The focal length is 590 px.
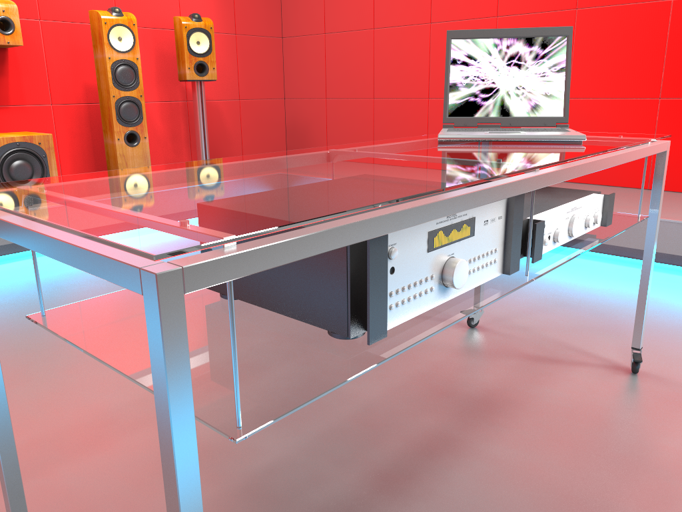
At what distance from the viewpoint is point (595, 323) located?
2117mm

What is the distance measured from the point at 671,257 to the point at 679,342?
99 cm

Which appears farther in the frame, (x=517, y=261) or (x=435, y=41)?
(x=435, y=41)

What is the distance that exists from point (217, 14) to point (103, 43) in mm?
1329

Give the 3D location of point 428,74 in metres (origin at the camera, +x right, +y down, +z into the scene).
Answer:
(0.62, -1.28, 4.15)

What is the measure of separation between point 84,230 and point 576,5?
11.7 ft

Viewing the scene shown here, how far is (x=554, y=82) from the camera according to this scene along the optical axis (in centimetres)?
161

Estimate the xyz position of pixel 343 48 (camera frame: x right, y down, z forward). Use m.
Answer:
(0.02, -1.62, 4.61)

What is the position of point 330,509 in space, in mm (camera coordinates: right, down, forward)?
(-21, 513, 1195)

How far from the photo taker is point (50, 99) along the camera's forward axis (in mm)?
3721

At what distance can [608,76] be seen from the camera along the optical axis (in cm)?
337

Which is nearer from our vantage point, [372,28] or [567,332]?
[567,332]

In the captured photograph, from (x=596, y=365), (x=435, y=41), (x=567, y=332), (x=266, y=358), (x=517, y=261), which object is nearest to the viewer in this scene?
(x=266, y=358)

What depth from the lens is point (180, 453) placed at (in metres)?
0.53

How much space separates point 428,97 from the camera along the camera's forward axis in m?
4.19

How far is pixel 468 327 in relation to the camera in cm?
210

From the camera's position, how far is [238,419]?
0.61 m

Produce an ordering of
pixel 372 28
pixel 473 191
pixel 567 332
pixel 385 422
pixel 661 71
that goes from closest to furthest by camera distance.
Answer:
pixel 473 191 → pixel 385 422 → pixel 567 332 → pixel 661 71 → pixel 372 28

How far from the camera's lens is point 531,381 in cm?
170

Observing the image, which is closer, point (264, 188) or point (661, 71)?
point (264, 188)

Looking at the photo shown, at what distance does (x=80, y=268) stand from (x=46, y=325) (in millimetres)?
380

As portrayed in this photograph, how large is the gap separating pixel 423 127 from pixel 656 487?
3.34 m

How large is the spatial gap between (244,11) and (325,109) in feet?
3.24
